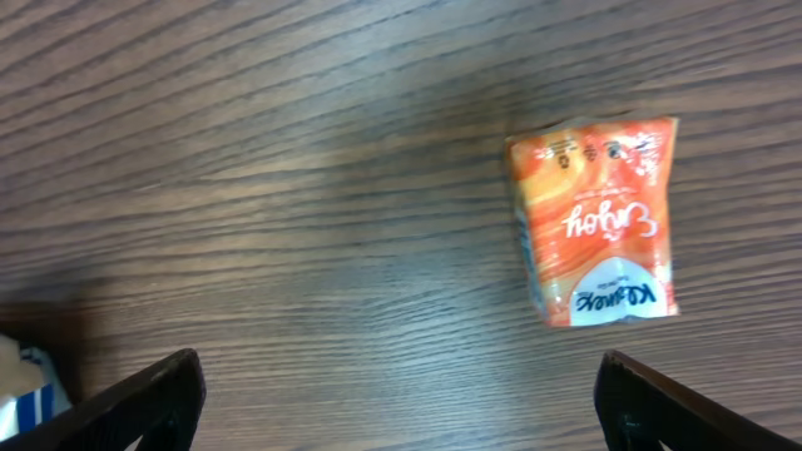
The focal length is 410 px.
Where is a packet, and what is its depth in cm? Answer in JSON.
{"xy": [592, 168], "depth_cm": 13.5}
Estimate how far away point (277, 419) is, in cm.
22.9
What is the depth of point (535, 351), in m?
0.20
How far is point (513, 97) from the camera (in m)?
0.15
